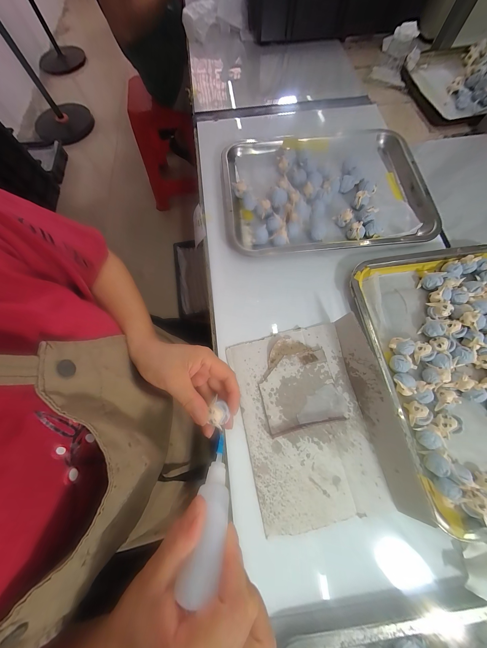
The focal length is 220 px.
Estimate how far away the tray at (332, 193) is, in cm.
39.8
